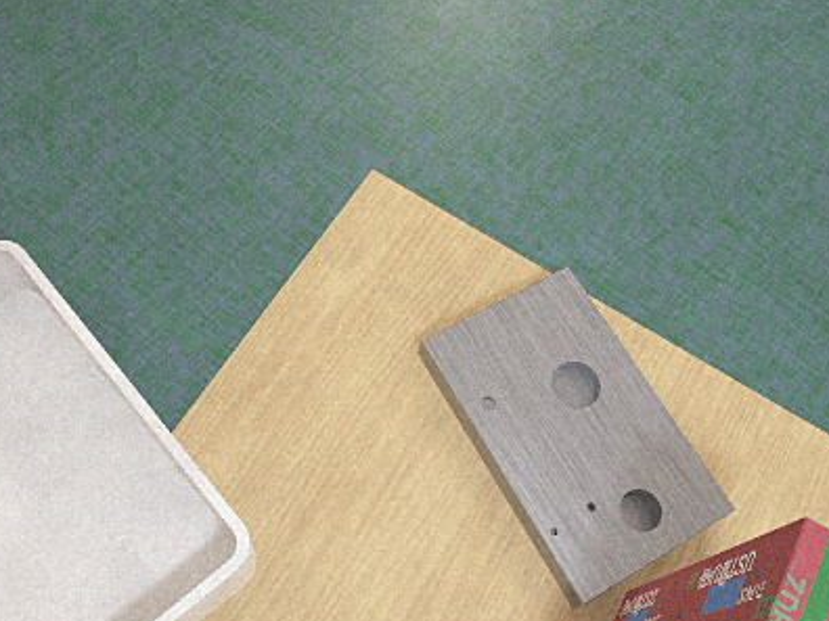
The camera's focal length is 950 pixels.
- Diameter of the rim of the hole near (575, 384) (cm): 3 cm
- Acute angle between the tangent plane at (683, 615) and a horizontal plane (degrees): 90°
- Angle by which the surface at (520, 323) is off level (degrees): 0°
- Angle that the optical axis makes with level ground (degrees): 66°
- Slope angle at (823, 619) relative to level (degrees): 0°
